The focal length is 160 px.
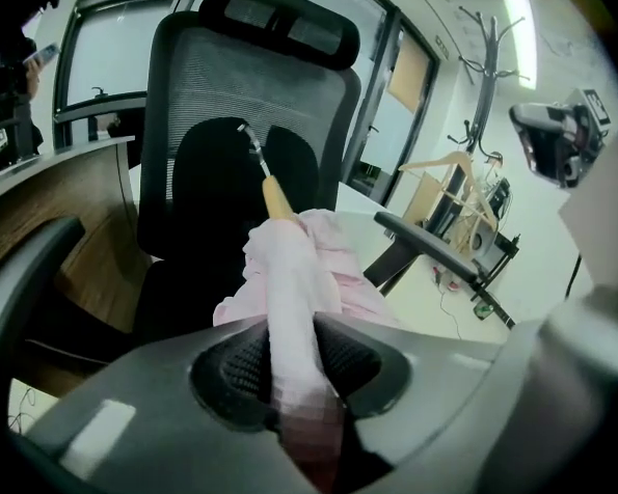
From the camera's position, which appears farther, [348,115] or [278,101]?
[348,115]

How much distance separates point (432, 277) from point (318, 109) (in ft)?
6.558

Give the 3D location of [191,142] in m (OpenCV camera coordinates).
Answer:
(-0.217, -0.192, 0.213)

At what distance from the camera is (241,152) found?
26.7 centimetres

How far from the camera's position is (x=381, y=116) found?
4.034 feet

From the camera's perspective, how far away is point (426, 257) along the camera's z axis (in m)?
1.930

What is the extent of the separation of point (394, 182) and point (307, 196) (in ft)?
6.670

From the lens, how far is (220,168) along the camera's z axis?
0.858 feet

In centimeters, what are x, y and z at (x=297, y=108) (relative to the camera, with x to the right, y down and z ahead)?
(-2.4, -32.0, 28.7)

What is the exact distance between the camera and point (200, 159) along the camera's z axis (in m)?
0.236

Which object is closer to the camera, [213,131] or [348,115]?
[213,131]

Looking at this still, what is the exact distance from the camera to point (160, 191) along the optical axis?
0.224 meters

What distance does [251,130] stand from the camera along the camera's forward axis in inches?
10.19

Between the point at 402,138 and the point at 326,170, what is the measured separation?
1.917 metres

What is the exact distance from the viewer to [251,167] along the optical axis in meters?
0.290

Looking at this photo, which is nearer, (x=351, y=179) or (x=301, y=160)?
(x=301, y=160)

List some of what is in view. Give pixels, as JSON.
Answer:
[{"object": "dark coat rack", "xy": [485, 88]}]

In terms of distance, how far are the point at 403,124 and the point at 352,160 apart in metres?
0.872
